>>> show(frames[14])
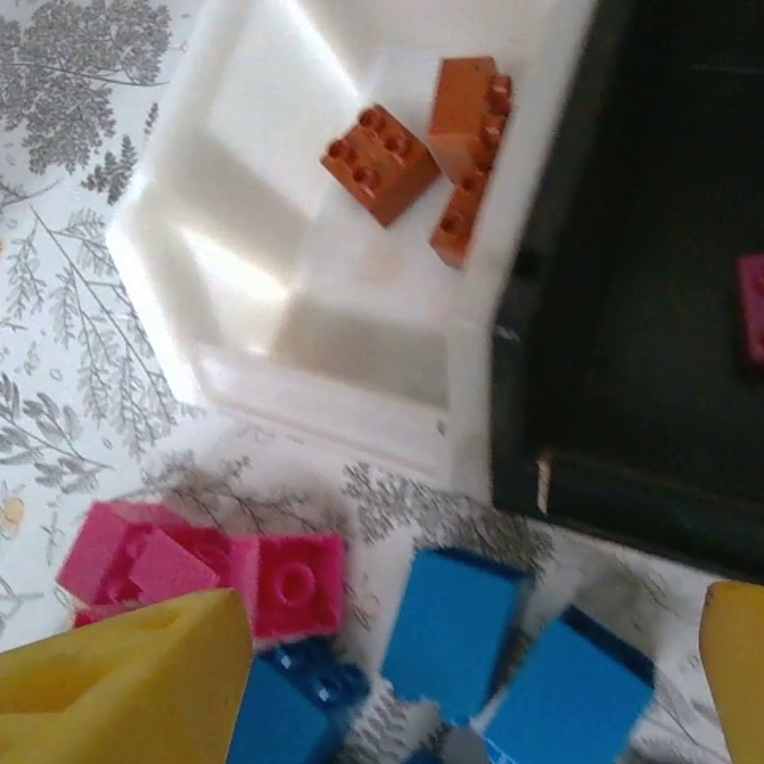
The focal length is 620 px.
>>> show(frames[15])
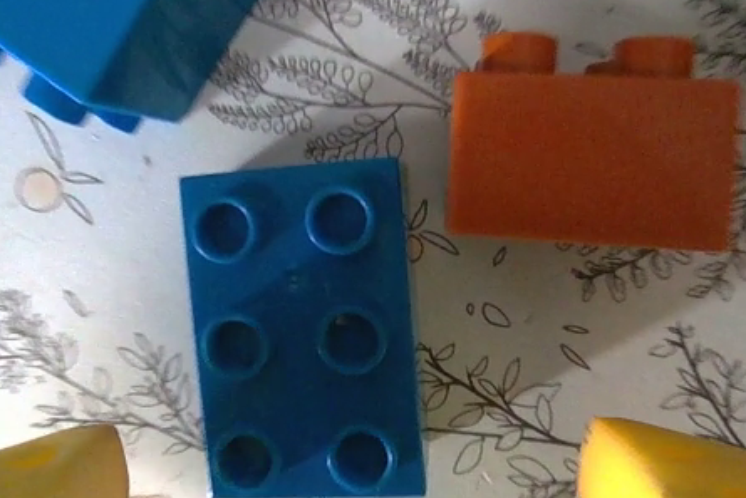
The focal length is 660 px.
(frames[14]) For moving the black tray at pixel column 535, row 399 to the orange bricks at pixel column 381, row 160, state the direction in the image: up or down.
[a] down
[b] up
[b] up
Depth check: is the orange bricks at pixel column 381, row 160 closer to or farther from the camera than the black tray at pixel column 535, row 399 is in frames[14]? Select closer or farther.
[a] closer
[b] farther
[b] farther
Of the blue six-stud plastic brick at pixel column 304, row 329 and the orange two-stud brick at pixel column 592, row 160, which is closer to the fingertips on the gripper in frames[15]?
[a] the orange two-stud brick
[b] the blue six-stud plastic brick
[b] the blue six-stud plastic brick
